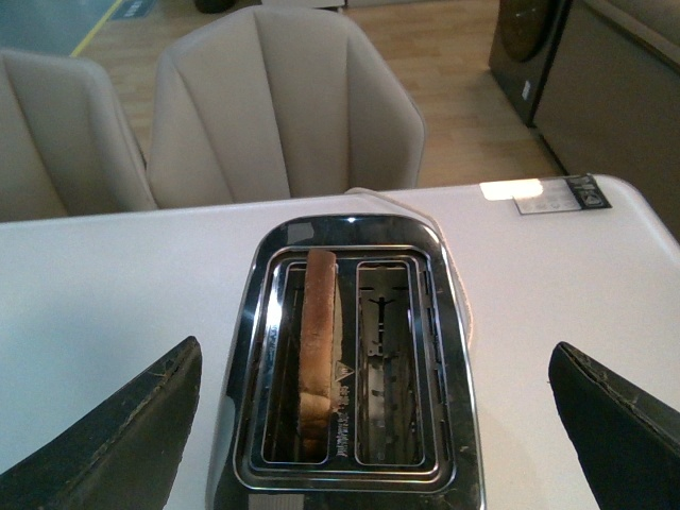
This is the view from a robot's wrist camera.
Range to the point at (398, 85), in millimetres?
Roughly 752mm from the viewpoint.
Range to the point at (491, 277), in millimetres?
Roughly 539mm from the viewpoint.
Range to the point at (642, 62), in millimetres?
Roughly 1246mm from the viewpoint.
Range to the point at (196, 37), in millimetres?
Roughly 691mm from the viewpoint.
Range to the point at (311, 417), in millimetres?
Roughly 236mm from the viewpoint.
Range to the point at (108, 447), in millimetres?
Roughly 66mm from the viewpoint.
